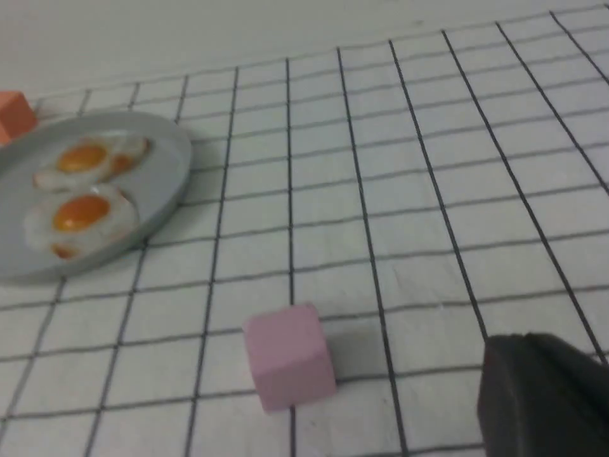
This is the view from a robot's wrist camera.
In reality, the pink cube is 1.3in wide.
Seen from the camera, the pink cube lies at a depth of 9.9in.
